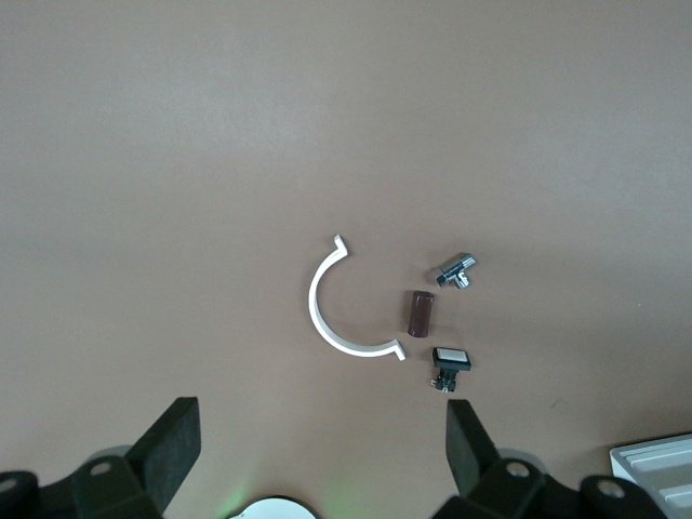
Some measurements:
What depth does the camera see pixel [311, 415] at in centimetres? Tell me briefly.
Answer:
That's 65.2 centimetres.
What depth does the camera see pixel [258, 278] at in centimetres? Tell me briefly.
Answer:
That's 60.9 centimetres.
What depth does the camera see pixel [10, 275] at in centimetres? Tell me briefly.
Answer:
That's 62.7 centimetres.
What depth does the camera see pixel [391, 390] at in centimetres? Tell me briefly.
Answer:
That's 63.6 centimetres.
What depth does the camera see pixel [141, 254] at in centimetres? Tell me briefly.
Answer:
That's 61.1 centimetres.
